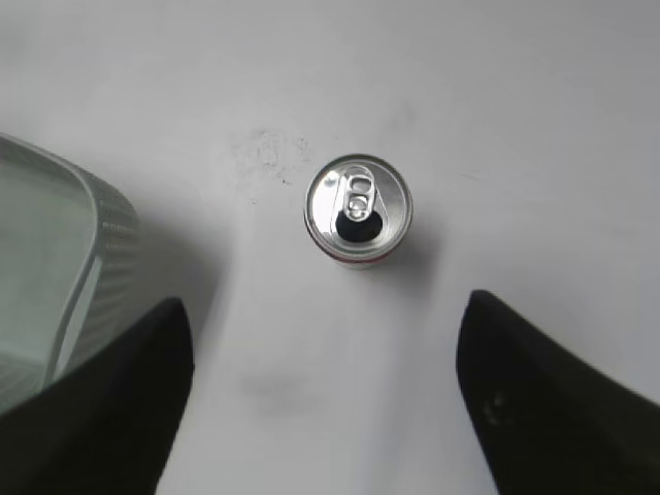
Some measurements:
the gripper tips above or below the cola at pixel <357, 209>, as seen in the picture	below
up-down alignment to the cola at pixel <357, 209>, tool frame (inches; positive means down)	0.9
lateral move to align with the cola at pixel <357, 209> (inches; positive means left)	-0.7
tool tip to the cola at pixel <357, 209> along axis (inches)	5.2
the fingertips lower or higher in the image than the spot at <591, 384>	higher
